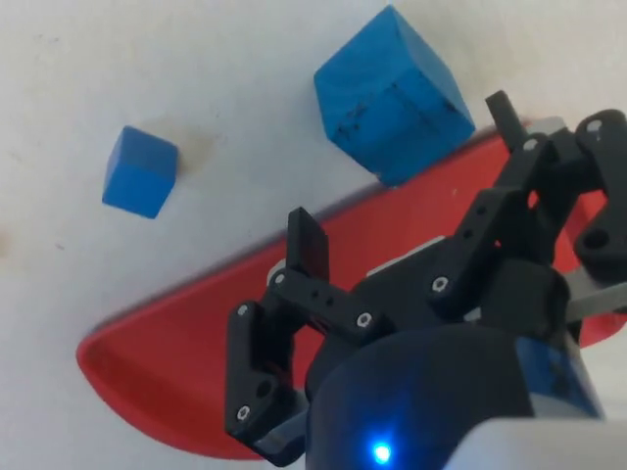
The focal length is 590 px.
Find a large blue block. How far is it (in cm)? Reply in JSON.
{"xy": [393, 95], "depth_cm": 23.8}
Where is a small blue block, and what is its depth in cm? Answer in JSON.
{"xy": [141, 170], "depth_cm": 28.7}
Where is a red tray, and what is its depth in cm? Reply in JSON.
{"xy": [197, 343], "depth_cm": 44.2}
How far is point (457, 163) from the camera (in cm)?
33.0
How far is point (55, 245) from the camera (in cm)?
35.5
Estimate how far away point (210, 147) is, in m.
0.314
